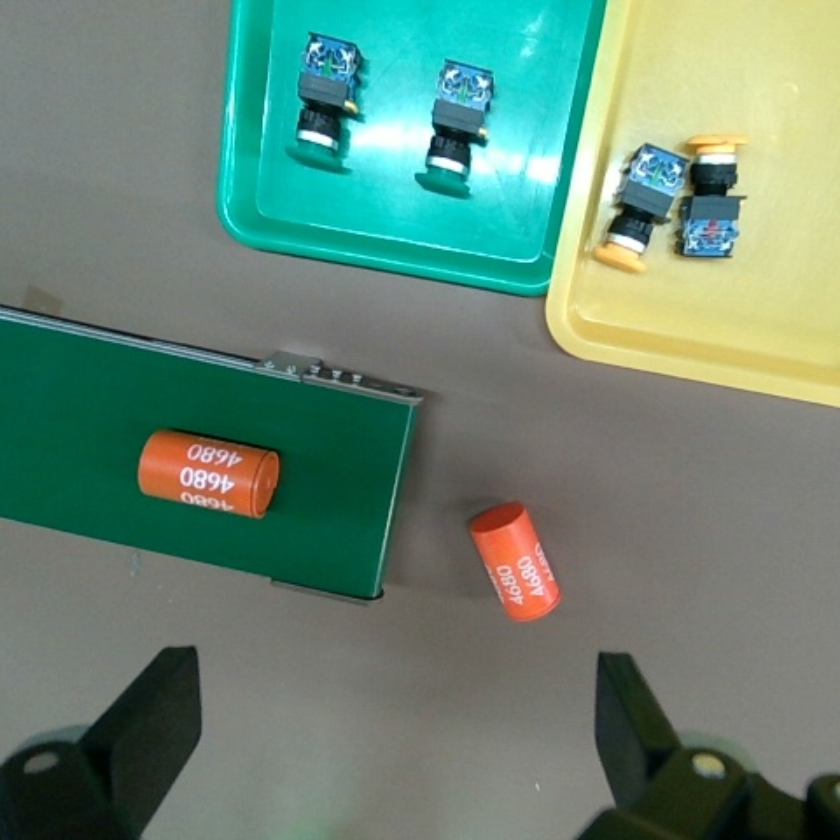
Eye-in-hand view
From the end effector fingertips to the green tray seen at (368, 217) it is 15.3in.
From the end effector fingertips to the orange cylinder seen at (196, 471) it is 12.8in.
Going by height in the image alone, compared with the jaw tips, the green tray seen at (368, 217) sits higher.
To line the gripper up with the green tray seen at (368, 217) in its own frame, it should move 1.7in left and 6.7in up.
